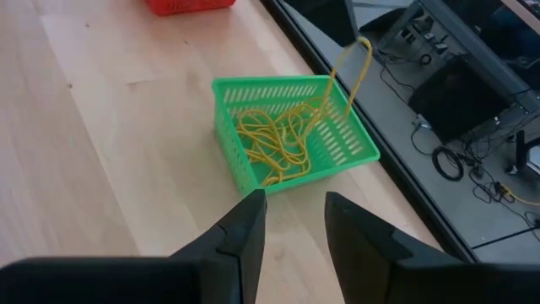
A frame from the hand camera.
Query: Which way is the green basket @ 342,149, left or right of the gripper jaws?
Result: Right
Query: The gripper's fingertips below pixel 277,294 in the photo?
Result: Nope
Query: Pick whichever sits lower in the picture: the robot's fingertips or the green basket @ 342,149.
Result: The robot's fingertips
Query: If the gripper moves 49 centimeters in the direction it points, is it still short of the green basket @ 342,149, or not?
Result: Nope
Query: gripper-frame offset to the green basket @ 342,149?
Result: Right: 7.0 centimeters / down: 5.0 centimeters / forward: 20.2 centimeters
